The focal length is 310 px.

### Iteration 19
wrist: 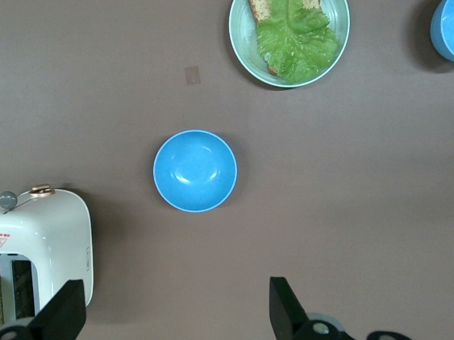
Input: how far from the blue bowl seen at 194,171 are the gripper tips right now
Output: 15.2 in

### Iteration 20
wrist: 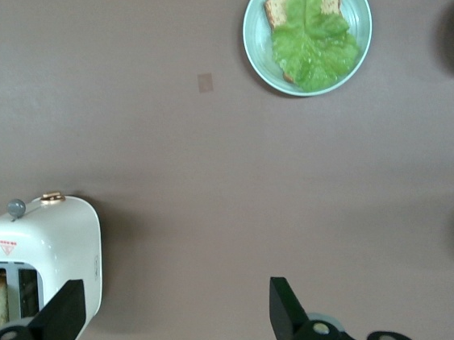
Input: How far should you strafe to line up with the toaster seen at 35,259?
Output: left 8.0 in
